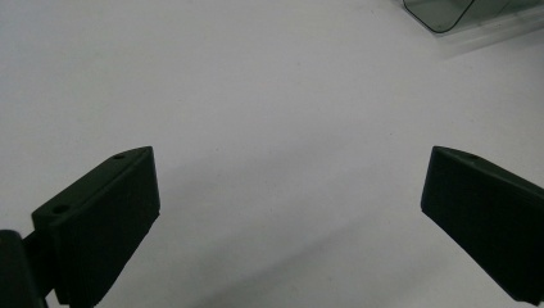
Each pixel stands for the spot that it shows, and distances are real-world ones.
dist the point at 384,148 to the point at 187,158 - 115 mm
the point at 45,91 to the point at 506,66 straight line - 339 mm
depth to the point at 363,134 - 172 mm
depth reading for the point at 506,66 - 235 mm
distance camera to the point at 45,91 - 157 mm
